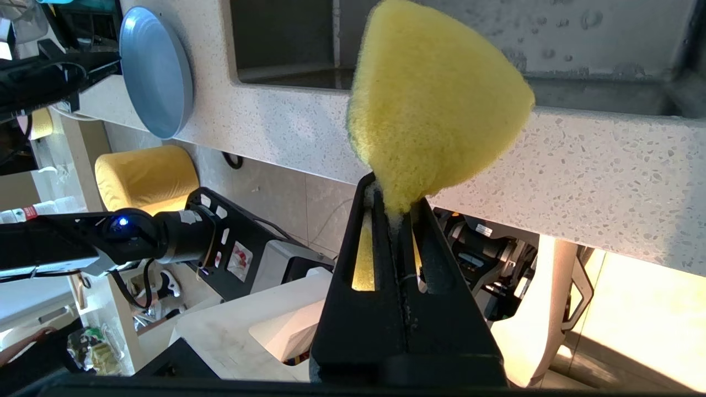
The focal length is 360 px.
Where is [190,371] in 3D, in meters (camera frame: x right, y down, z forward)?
(-0.126, 0.132, 0.271)

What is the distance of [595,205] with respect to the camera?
263 mm

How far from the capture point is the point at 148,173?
83.66 inches

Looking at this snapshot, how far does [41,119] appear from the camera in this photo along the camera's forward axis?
1.028 meters

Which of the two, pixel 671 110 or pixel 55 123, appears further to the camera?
pixel 55 123

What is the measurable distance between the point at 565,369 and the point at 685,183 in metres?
1.258

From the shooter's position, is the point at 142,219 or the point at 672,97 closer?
the point at 672,97

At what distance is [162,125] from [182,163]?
1898 mm

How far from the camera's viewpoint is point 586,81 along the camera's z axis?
389 mm

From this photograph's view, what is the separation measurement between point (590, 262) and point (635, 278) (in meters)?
0.117

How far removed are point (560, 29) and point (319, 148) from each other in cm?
30.7

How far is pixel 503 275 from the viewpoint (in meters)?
1.068

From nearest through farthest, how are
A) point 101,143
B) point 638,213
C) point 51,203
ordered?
point 638,213, point 51,203, point 101,143

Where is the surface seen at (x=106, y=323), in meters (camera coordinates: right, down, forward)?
(-0.967, 0.485, 1.370)

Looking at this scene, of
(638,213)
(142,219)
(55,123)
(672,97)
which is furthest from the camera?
(55,123)

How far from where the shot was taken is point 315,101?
398 mm

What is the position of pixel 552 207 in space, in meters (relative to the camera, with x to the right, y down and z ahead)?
(0.158, 0.007, 0.283)

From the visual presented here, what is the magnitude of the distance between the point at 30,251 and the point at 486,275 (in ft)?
3.121

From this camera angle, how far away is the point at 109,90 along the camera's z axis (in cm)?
73.9

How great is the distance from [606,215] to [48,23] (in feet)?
3.820

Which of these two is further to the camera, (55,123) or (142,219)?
(55,123)

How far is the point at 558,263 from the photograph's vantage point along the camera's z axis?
0.886 m

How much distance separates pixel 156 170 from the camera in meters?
2.173
